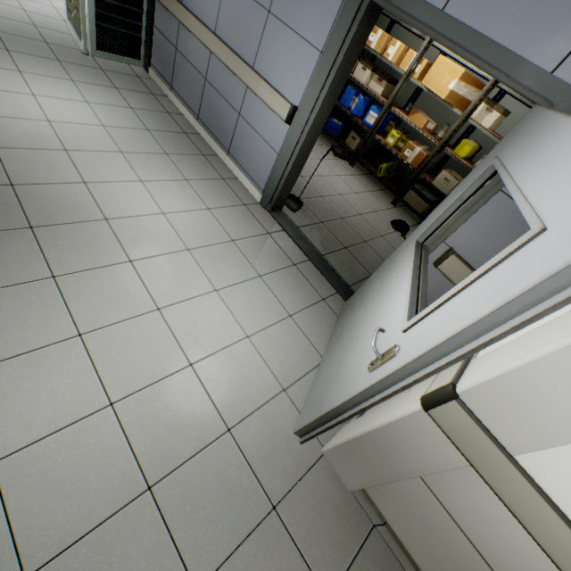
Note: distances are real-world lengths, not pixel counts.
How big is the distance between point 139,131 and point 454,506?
14.7 feet

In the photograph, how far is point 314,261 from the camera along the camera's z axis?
3.27 meters

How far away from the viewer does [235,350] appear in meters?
2.19

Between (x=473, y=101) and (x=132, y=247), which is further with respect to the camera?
(x=473, y=101)

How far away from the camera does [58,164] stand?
103 inches

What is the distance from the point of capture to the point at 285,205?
151 inches

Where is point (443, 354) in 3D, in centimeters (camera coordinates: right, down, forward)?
(61, 26, 109)

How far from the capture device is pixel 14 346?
1.63m

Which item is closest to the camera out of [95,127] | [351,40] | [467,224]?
[467,224]

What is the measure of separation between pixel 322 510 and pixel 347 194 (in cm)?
441

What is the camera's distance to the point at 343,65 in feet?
8.12

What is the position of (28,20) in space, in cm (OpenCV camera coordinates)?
(-367, -378, 407)

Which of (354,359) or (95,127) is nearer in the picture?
(354,359)

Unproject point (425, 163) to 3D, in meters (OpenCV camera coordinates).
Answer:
(2.39, -2.08, 4.88)

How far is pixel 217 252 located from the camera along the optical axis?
2756mm

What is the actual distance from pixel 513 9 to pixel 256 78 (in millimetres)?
2224

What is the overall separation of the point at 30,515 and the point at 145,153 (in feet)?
10.7

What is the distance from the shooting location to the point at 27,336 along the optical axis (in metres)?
1.69

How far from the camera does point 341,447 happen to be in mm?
1826

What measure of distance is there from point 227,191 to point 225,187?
0.22ft

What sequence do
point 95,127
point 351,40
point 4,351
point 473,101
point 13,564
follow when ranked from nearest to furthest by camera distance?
point 13,564 → point 4,351 → point 351,40 → point 95,127 → point 473,101

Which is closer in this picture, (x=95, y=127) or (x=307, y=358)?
(x=307, y=358)

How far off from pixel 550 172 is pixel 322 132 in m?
6.20
